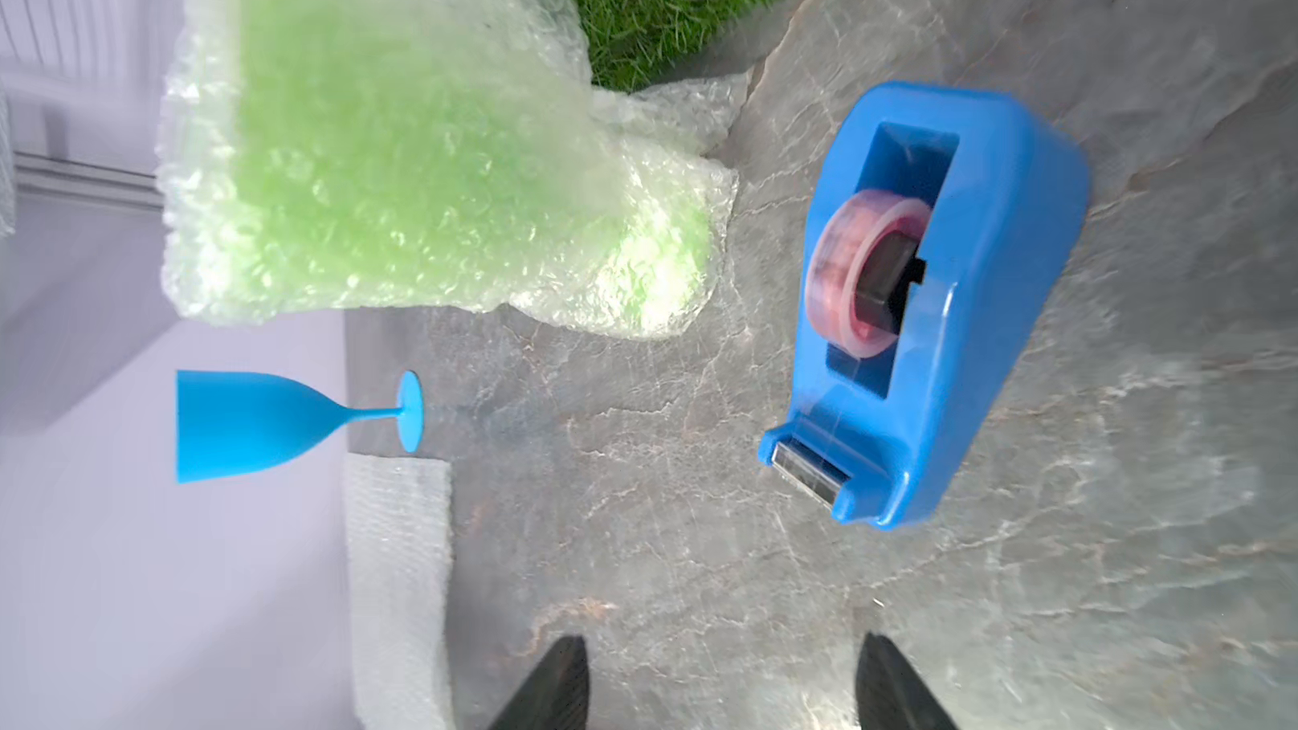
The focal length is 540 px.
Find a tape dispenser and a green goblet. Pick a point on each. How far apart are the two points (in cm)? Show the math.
Tape dispenser: at (968, 295), depth ≈ 12.9 cm
Green goblet: at (410, 147), depth ≈ 14.7 cm
Gap across the image ≈ 14.9 cm
Depth gap = 14.7 − 12.9 = 1.8 cm
Total distance = √(gap across the image² + depth gap²) = √(14.9² + 1.8²) = 15.0 cm
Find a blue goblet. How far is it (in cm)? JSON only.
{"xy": [249, 424], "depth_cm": 42.8}
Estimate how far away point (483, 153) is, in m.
0.16
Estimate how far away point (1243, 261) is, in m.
0.13
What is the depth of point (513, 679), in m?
0.38
